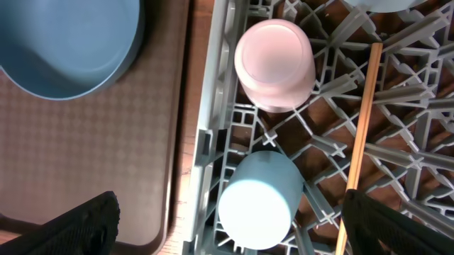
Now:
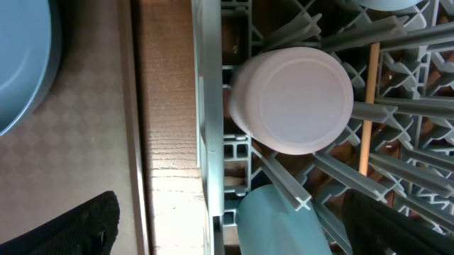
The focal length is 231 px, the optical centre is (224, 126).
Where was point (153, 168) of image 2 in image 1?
[185, 134]
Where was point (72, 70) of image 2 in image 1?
[145, 57]
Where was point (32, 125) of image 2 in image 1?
[116, 91]
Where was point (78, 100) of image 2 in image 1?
[145, 78]
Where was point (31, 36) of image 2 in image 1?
[127, 35]
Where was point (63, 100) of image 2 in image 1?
[136, 77]
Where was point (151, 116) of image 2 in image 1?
[190, 94]
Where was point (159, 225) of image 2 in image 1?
[182, 181]
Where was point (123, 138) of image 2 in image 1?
[168, 107]
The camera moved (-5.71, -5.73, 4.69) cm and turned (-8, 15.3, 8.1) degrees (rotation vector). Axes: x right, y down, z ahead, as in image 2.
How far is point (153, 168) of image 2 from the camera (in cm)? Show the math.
Same point in image 1: (185, 134)
Lens distortion: small
Without the rotation = (185, 134) rotated by (8, -15.3, -8.1) degrees = (116, 111)
Shift in y = 111 − 168 = -57 px
Pixels from centre = 111 − 126 = -15 px
Depth = (focal length × move down − pixels from centre × move ahead) / shift = (231 × (-5.73) − (-15) × 4.69) / (-57) = (-1323.63 − (-70.35)) / (-57) = -1253.28 / (-57) = 22.0 cm
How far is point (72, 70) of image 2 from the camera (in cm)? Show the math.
Same point in image 1: (145, 57)
Lens distortion: small
Without the rotation = (145, 57) rotated by (8, -15.3, -8.1) degrees = (46, 26)
Shift in y = 26 − 70 = -44 px
Pixels from centre = 26 − 126 = -100 px
Depth = (focal length × move down − pixels from centre × move ahead) / shift = (231 × (-5.73) − (-100) × 4.69) / (-44) = (-1323.63 − (-469)) / (-44) = -854.63 / (-44) = 19.4 cm
